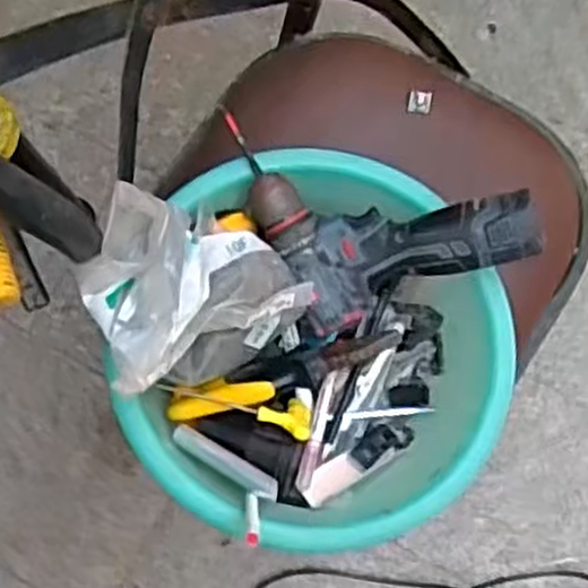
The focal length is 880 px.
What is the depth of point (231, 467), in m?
0.707
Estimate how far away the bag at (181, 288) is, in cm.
67.8
